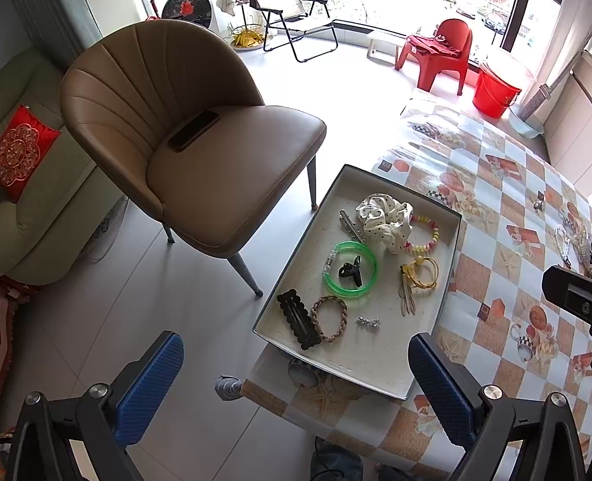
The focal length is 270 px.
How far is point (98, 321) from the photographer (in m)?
0.919

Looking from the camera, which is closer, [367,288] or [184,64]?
[367,288]

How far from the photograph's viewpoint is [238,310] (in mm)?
926

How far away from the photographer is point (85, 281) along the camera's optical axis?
39.51 inches

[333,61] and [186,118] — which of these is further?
[333,61]

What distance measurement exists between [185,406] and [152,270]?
0.567m

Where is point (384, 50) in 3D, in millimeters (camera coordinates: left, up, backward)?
(-691, 1501, -1656)

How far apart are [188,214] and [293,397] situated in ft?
1.504

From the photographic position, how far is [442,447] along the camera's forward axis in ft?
0.812

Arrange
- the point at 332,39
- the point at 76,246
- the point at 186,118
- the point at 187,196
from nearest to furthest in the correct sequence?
1. the point at 187,196
2. the point at 186,118
3. the point at 76,246
4. the point at 332,39

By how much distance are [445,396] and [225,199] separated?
583mm

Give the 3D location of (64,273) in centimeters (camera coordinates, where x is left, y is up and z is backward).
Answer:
(109.2, -13.6, -92.0)

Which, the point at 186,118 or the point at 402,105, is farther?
the point at 402,105

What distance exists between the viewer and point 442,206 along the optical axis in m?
0.381

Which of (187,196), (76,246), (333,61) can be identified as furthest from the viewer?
(333,61)

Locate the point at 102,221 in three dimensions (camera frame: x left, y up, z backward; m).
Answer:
(0.998, 0.114, -1.137)

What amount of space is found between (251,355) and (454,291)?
714 millimetres

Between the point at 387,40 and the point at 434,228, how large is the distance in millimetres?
1889

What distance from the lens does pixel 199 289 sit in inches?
38.06

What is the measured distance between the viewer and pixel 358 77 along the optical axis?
1.553 m

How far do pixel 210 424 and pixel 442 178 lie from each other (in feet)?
3.273

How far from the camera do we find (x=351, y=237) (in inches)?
15.56

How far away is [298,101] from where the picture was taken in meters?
1.443
